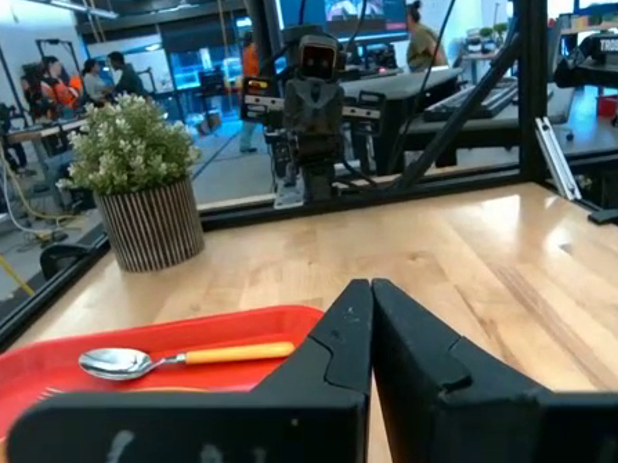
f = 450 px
* **the point at (434,91)–the point at (516,314) distance (feet):** 3.1
* **the point at (194,33)–the point at (488,86) distance (feet):** 17.6
* **the point at (2,83)–the point at (452,76) distance (feet):** 16.7
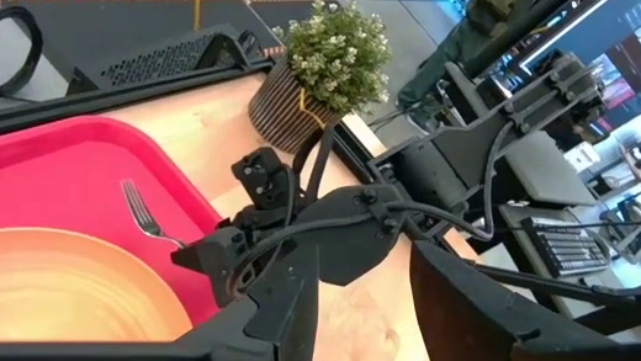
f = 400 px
* **the point at (523,197)–the point at (266,90) distance (feet):** 2.3
* **the point at (73,234)–the point at (443,343) distance (feet):** 1.2
* **the point at (377,218)–the point at (271,314) distance (feet):** 0.7
